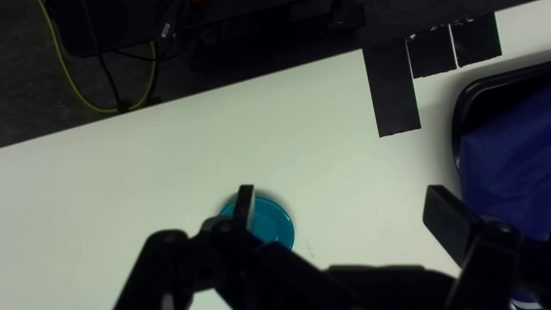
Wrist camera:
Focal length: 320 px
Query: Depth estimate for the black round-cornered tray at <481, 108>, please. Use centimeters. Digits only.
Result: 34.5
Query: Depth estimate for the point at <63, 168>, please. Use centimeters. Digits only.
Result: 40.4
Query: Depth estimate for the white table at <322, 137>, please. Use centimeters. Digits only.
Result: 38.5
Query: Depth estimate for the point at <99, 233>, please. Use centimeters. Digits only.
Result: 41.3
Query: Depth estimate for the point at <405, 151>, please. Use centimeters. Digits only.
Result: 38.3
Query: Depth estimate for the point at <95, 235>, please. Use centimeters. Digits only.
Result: 41.4
